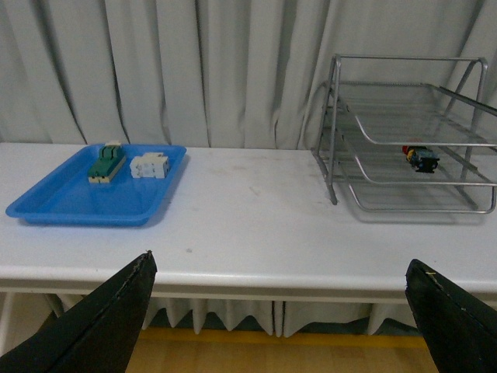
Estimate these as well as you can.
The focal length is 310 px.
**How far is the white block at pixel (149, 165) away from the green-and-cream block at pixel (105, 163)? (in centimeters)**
10.5

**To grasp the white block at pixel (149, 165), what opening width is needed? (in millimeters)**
84

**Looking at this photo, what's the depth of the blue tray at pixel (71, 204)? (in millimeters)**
606

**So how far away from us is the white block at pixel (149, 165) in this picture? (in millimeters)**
678

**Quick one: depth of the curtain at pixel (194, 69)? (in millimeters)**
719

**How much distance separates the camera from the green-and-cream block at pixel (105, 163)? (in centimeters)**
69.1

